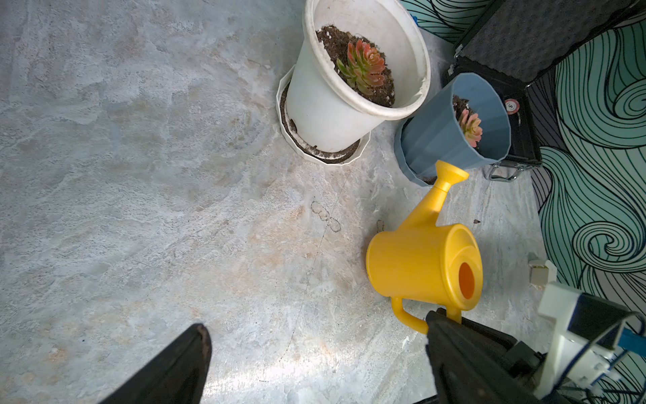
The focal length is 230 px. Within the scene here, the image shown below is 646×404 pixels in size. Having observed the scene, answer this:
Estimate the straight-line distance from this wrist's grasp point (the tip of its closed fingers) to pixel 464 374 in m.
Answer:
0.052

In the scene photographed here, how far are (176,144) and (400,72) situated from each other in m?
0.304

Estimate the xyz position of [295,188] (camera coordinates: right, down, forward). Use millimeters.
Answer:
(-35, -22, 337)

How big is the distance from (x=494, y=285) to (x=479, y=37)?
0.496 metres

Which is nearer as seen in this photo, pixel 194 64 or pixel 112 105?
pixel 112 105

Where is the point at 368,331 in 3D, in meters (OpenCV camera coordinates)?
(0.074, 0.180, 0.343)

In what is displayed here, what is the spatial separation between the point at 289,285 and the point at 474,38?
23.62 inches

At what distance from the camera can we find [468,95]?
1.268 feet

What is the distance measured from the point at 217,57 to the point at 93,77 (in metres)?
0.144

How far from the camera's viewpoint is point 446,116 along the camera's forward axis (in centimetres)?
32.8

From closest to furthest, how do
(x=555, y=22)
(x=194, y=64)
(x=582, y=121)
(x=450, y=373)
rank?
(x=450, y=373) < (x=194, y=64) < (x=555, y=22) < (x=582, y=121)

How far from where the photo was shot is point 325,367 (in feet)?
1.013

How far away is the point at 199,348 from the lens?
3.39 inches

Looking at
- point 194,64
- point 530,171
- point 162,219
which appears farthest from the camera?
point 530,171

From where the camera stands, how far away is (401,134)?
0.424 metres

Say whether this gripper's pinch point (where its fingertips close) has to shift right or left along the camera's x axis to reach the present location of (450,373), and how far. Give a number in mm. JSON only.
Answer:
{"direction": "right", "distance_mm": 46}

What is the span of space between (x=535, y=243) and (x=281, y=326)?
660mm

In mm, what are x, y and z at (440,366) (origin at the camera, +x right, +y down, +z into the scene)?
(46, 58, 86)

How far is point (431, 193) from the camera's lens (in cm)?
29.3

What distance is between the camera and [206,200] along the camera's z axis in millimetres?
286

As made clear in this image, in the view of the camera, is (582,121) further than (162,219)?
Yes

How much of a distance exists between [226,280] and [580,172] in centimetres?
88.2

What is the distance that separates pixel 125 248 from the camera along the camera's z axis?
0.244 meters

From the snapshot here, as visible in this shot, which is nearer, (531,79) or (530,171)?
(531,79)

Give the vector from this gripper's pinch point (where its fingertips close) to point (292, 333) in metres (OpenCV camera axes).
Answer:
(-0.035, 0.109, 0.204)

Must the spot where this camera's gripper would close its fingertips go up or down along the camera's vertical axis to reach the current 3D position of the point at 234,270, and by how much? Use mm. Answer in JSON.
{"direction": "down", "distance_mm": 27}

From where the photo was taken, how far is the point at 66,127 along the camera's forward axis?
0.796ft
